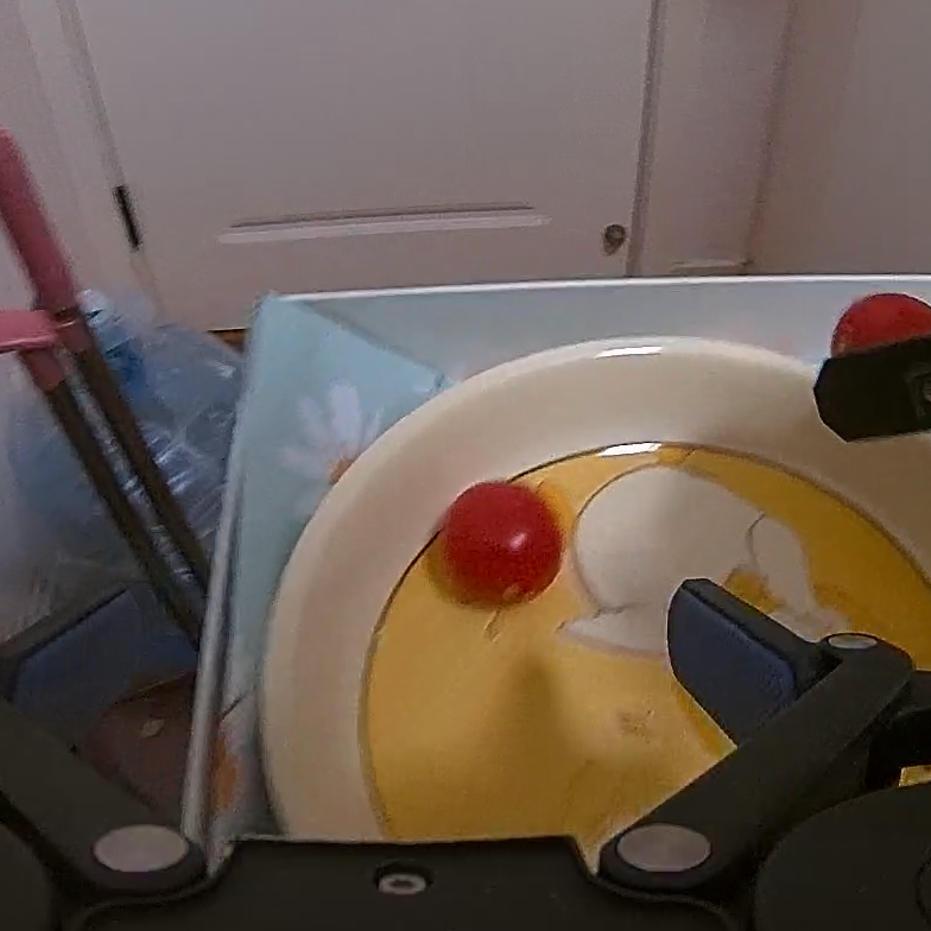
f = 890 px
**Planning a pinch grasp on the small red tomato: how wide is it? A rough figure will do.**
Looks like 32 millimeters.

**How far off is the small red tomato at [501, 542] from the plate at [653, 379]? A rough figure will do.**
Straight line: 74 millimeters.

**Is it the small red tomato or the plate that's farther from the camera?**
The plate, it's more distant.

